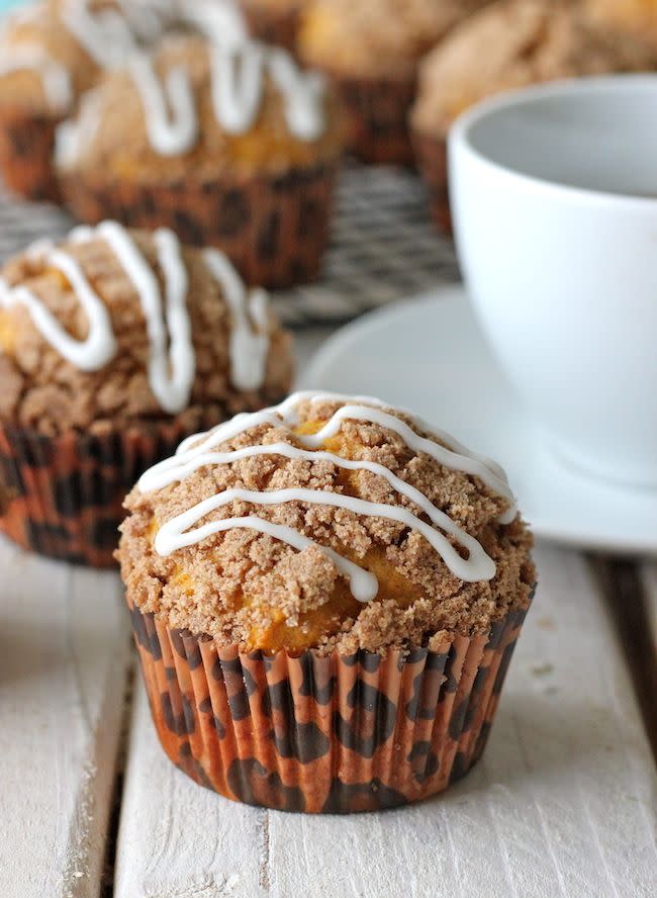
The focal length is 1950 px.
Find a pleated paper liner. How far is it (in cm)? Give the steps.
Pixel: (321, 718)
Endpoints: (152, 712), (491, 718)
Apparent size = √((491 − 152)² + (718 − 712)²) = 339 px
Actual size ≈ 6.0 cm
Distance = focal length × actual size ÷ apparent size = 1950 × 6.0 ÷ 339 = 34.5 cm
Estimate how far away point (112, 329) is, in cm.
41.6
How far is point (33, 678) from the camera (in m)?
0.39
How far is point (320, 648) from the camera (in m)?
0.33
